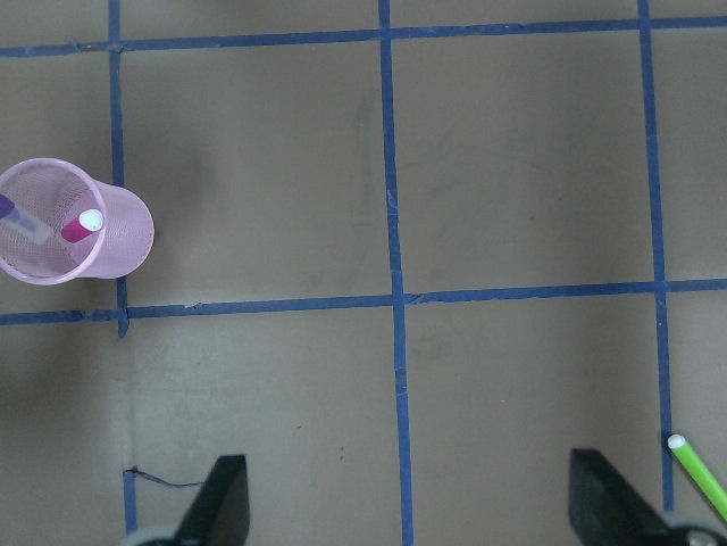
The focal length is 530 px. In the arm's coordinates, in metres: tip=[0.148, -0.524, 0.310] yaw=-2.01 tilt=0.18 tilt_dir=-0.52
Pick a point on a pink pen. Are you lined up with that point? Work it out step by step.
Pink pen: at (89, 221)
Going straight down, the gripper lands at: (376, 361)
Offset right in the picture: about -0.196 m
Offset up in the picture: about 0.111 m
Picture right, in the arm's axes = (cos(yaw), sin(yaw)) = (cos(-2.01), sin(-2.01)) = (-0.425, -0.905)
Picture up, in the arm's axes = (-sin(yaw), cos(yaw)) = (0.905, -0.425)
Move = offset right * picture right + offset up * picture up = -0.196 * (-0.425, -0.905) + 0.111 * (0.905, -0.425) = (0.184, 0.130) m
Goal = tip + move = (0.148, -0.524) + (0.184, 0.130) = (0.332, -0.394) m
Distance to move = sqrt(0.184^2 + 0.130^2) = 0.225 m
Lined up (within 0.02 m)? 0.225 >= 0.02, so no
